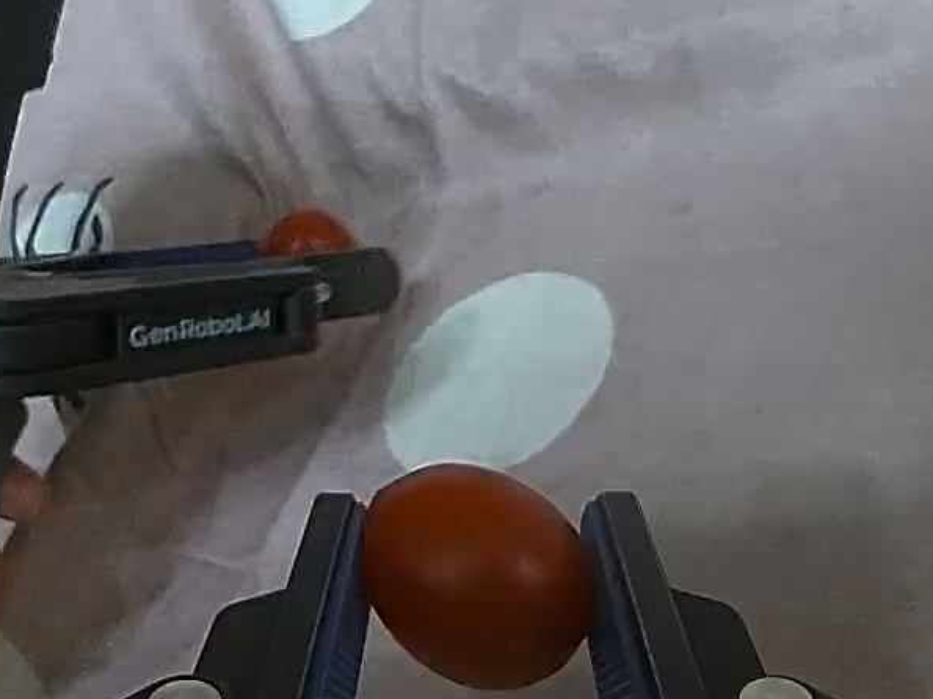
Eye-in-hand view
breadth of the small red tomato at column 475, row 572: 31 millimetres.
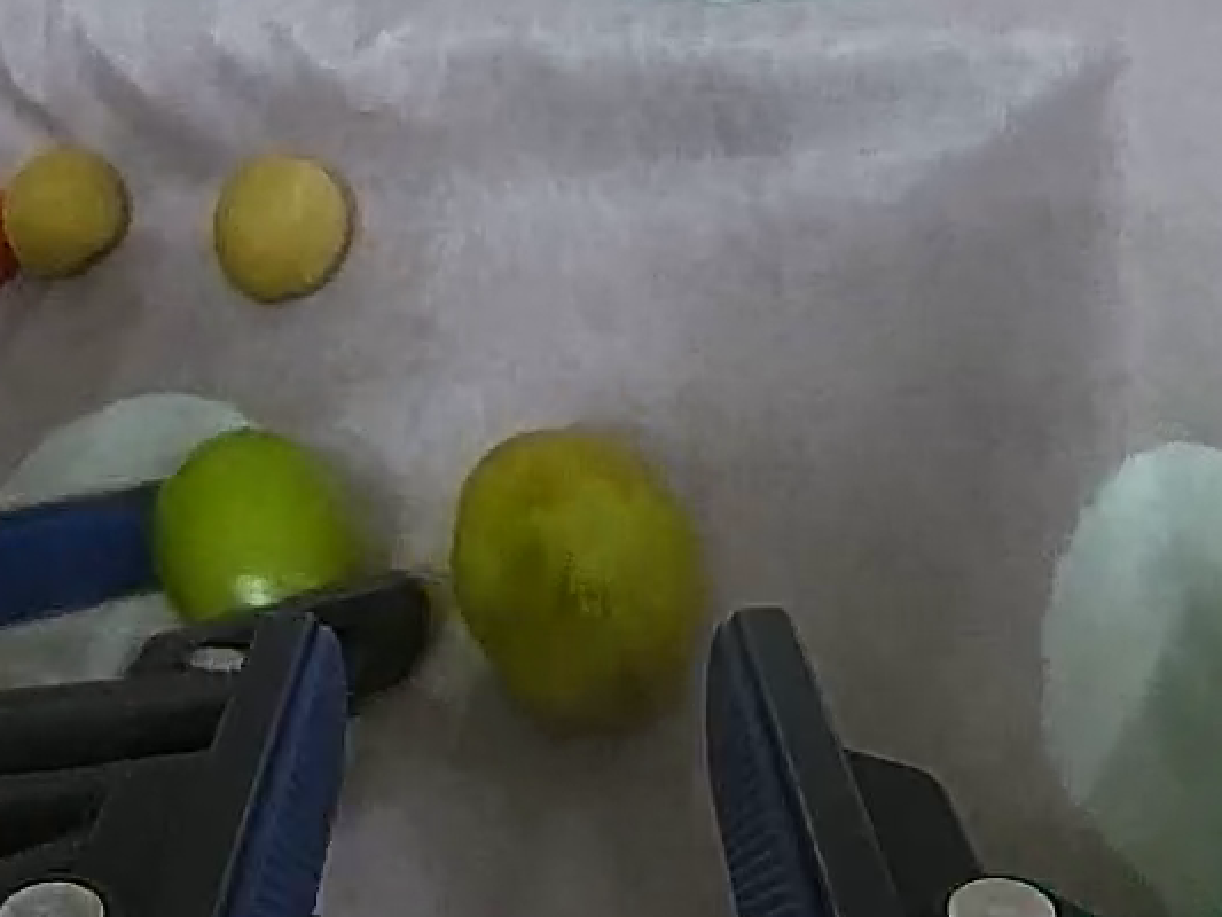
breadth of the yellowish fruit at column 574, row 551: 37 millimetres.
